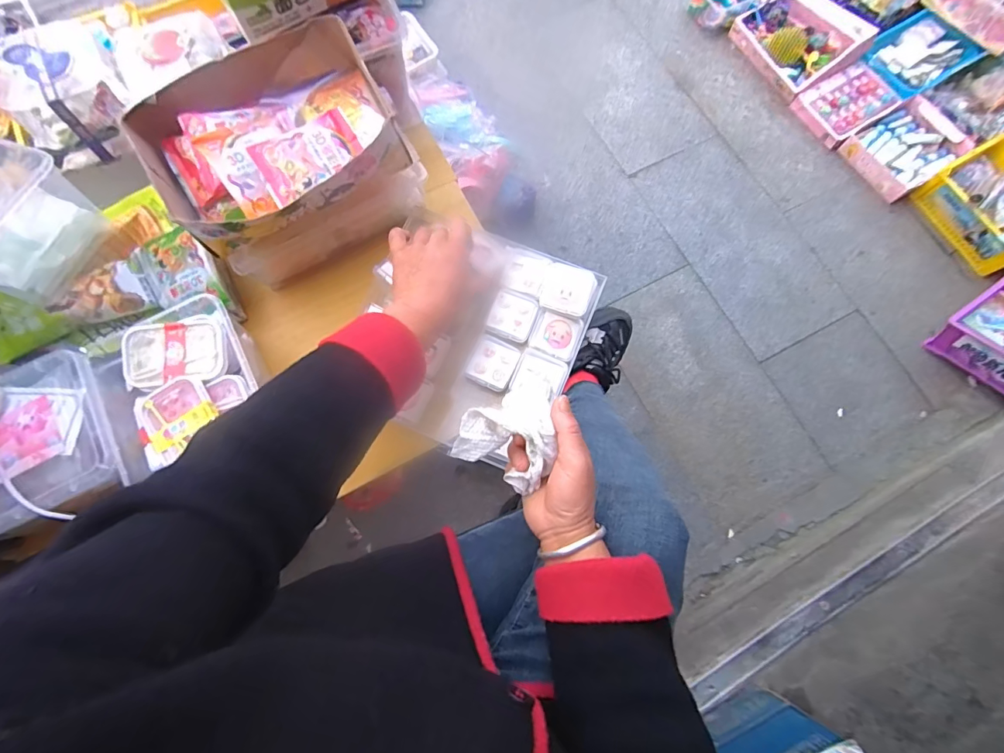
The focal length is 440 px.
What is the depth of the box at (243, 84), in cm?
47.9
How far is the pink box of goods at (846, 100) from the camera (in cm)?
121.2
